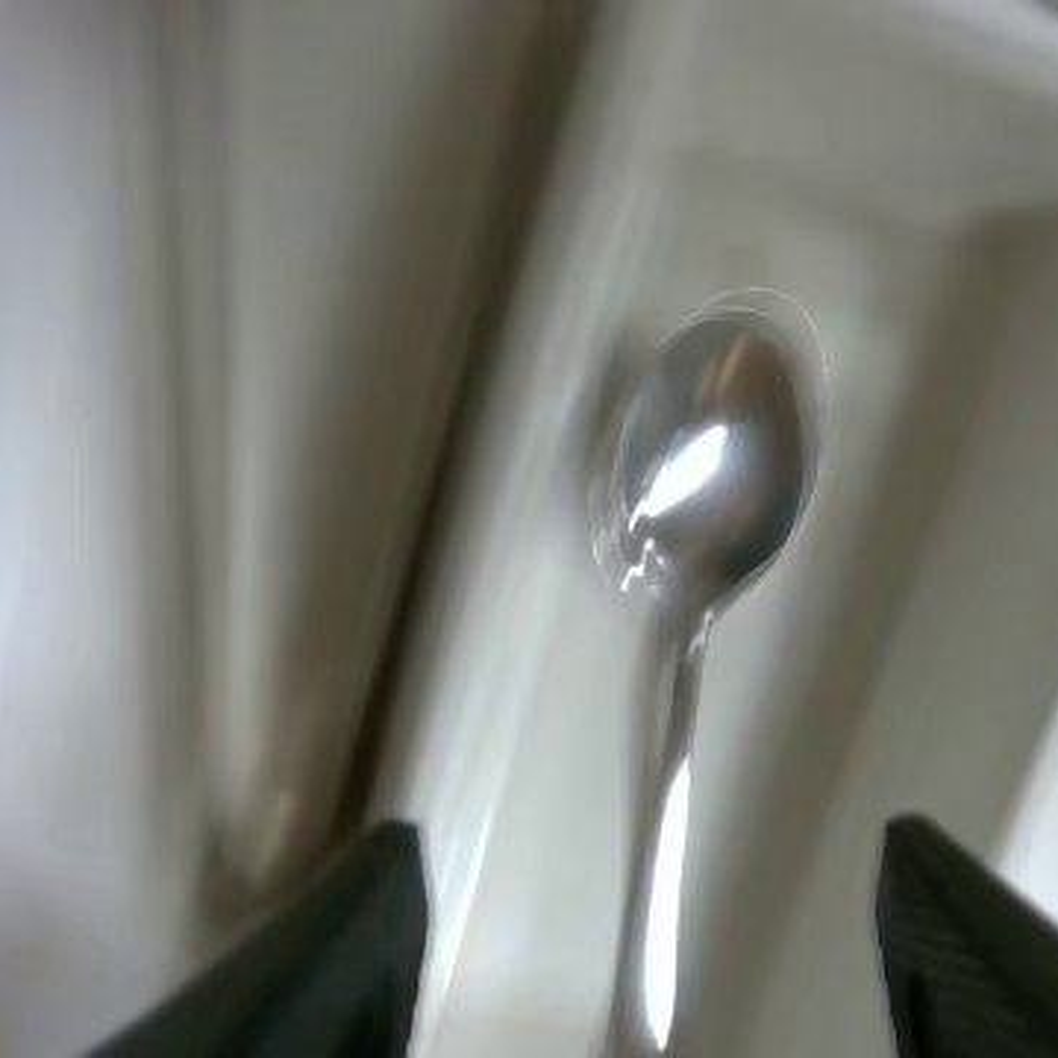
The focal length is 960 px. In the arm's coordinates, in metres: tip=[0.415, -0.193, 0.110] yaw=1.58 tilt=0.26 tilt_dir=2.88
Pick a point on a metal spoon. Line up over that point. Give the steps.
Metal spoon: at (703, 489)
Where the gripper would land: (617, 584)
Gap right in the image ≈ 0.018 m
Gap up in the image ≈ 0.021 m
Image right, in the arm's axes = (cos(yaw), sin(yaw)) = (cos(1.58), sin(1.58)) = (-0.009, 1.000)
Image up, in the arm's axes = (-sin(yaw), cos(yaw)) = (-1.000, -0.009)
Move = gap right * image right + gap up * image up = 0.018 * (-0.009, 1.000) + 0.021 * (-1.000, -0.009) = (-0.021, 0.018) m
New position = tip + move = (0.415, -0.193) + (-0.021, 0.018) = (0.394, -0.175) m
Length of the move = sqrt((-0.021)^2 + 0.018^2) = 0.028 m
Lined up before the move (within 0.02 m)? 0.028 >= 0.02, so no
